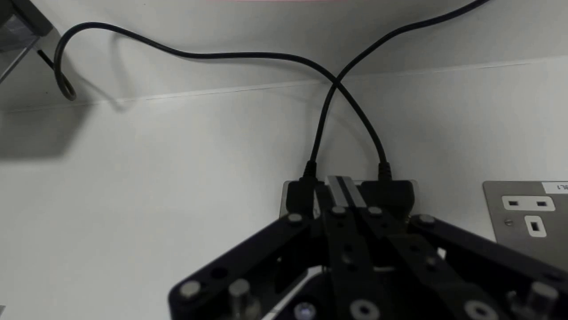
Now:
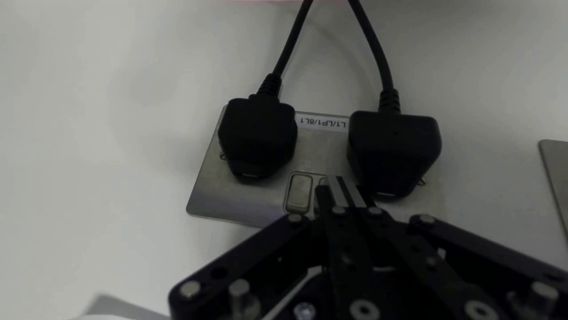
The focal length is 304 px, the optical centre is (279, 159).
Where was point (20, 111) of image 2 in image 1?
[165, 203]
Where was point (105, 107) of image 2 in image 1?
[213, 193]
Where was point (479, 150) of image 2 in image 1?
[445, 193]
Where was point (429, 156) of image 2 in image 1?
[408, 206]
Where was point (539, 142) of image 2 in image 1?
[483, 183]
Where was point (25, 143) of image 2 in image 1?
[174, 222]
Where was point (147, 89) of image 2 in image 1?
[235, 178]
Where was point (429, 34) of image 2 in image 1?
[409, 113]
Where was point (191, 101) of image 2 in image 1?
[263, 182]
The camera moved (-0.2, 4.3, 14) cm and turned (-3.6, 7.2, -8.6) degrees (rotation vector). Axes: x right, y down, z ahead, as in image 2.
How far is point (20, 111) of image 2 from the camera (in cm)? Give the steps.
In image 1: (165, 203)
Lens distortion: small
Without the rotation = (165, 203) rotated by (3.6, -7.2, 8.6) degrees = (116, 164)
Shift in x = 116 − 20 = 96 px
Pixels from centre = 116 − 279 = -163 px
Depth = (focal length × move right − pixels from centre × move ahead) / shift = (304 × (-0.2) − (-163) × 14) / 96 = (-60.8 − (-2282)) / 96 = 2221.2 / 96 = 23.1 cm
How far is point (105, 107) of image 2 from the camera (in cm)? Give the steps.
In image 1: (213, 193)
Lens distortion: small
Without the rotation = (213, 193) rotated by (3.6, -7.2, 8.6) degrees = (169, 161)
Shift in x = 169 − 105 = 64 px
Pixels from centre = 169 − 279 = -110 px
Depth = (focal length × move right − pixels from centre × move ahead) / shift = (304 × (-0.2) − (-110) × 14) / 64 = (-60.8 − (-1540)) / 64 = 1479.2 / 64 = 23.1 cm
